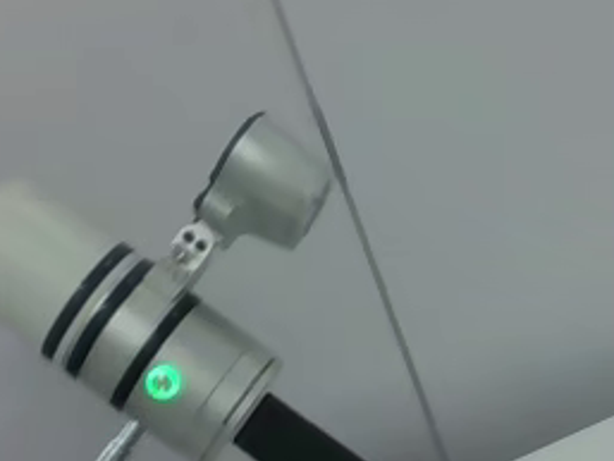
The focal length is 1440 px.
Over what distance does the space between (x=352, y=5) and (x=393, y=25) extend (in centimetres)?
2.6

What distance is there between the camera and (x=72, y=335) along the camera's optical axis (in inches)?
22.68

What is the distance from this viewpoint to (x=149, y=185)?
81.4 centimetres

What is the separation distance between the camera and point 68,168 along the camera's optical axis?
2.628 ft

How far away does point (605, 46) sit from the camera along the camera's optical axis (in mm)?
865

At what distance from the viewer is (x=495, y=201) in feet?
2.84

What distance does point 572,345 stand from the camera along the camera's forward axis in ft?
2.91

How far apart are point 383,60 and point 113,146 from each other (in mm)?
162

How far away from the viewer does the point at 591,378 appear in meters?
0.89

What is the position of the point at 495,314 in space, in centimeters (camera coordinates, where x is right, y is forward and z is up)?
(11.5, 87.5, -5.1)

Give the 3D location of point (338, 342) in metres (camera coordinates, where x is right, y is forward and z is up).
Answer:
(0.018, 0.854, -0.067)

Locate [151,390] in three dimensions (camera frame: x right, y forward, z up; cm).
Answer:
(-6.2, 57.5, -6.4)

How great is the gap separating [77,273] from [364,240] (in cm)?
29.6

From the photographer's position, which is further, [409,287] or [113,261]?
[409,287]

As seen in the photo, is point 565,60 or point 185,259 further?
point 565,60

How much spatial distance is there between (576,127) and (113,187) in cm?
27.8

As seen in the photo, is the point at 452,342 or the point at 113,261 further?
the point at 452,342

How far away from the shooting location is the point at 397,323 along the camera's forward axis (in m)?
0.86

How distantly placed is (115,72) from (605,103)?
0.29m

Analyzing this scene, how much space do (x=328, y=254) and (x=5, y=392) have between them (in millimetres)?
200

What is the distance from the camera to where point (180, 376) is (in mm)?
575
